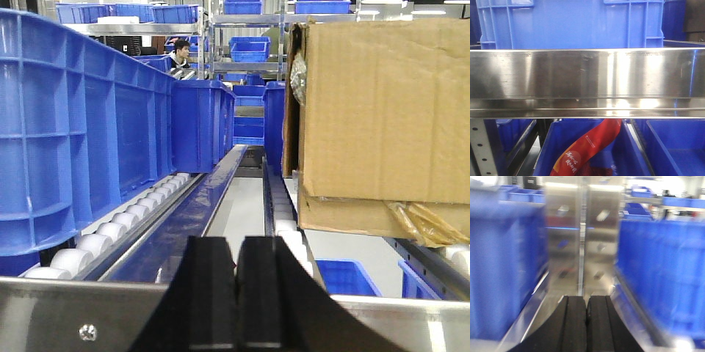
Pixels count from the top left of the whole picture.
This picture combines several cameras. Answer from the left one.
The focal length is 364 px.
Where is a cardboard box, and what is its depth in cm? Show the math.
Position in the image: (382, 110)
Endpoints: (376, 21), (376, 235)
Apparent size = 235 − 21 = 214 px
Actual size ≈ 19.3 cm
Distance = focal length × actual size / apparent size = 364 × 19.3 / 214 = 32.8 cm
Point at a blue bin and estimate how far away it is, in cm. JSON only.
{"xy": [74, 124], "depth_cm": 29.5}
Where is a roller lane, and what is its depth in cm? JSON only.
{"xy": [118, 224], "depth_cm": 36.0}
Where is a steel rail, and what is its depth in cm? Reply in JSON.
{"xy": [66, 303], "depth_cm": 18.9}
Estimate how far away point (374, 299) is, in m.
0.193
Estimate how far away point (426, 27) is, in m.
0.308
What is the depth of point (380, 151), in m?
0.322
